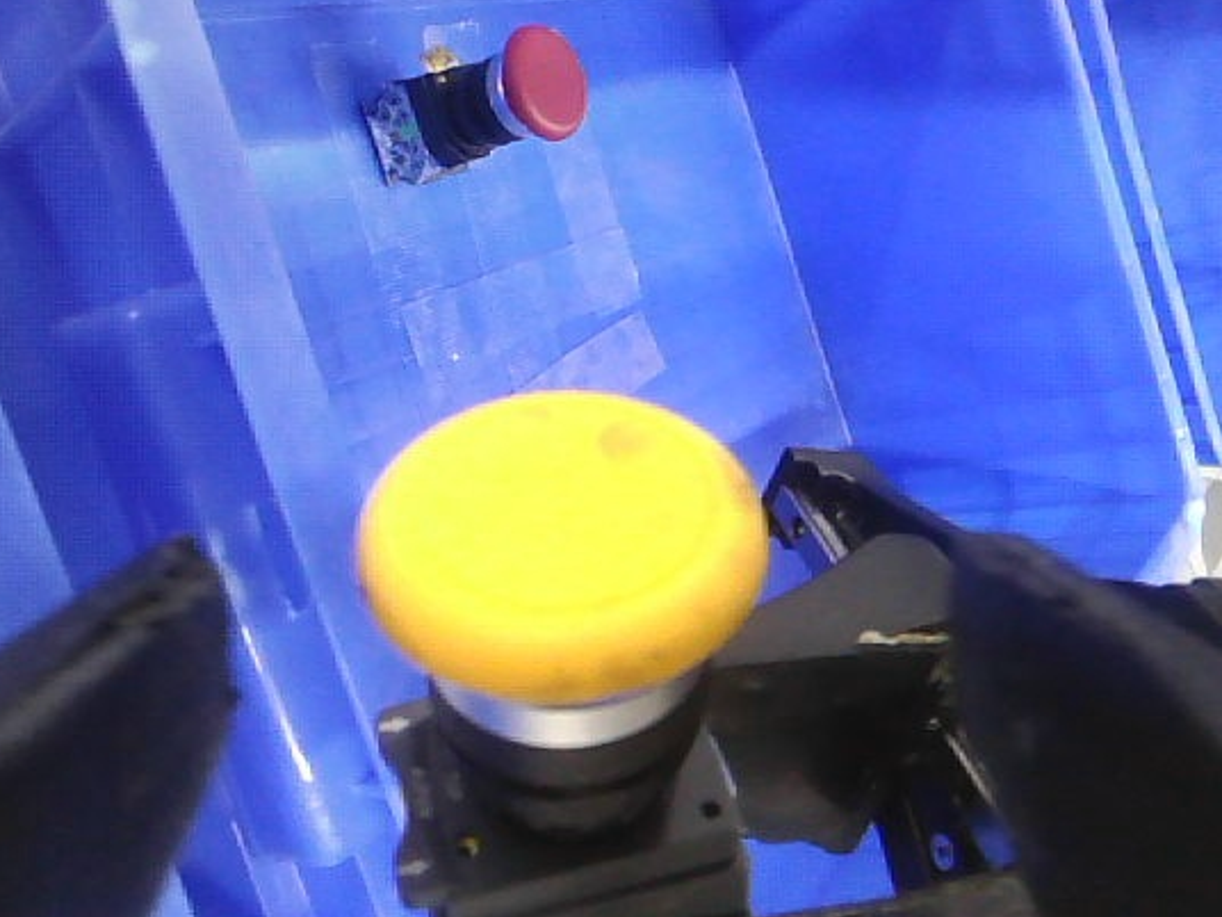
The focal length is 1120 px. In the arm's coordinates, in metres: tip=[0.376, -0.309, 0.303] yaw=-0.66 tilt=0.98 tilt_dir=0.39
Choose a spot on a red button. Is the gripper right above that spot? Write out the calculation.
Red button: pixel (541, 80)
Spot straight below the gripper: (581, 680)
Error right in the picture ≈ 0.089 m (measured parallel to the ground, though from here the point appears left of the landing spot)
Error up in the picture ≈ 0.215 m
Picture right, in the arm's axes = (cos(yaw), sin(yaw)) = (cos(-0.66), sin(-0.66)) = (0.790, -0.613)
Picture up, in the arm's axes = (-sin(yaw), cos(yaw)) = (0.613, 0.790)
Move = error right × picture right + error up × picture up = 0.089 × (0.790, -0.613) + 0.215 × (0.613, 0.790) = (0.202, 0.115) m
New position = tip + move = (0.376, -0.309) + (0.202, 0.115) = (0.578, -0.194) m
Distance to move = √(0.202² + 0.115²) = 0.232 m
Lined up (within 0.02 m)? 0.232 ≥ 0.02, so no
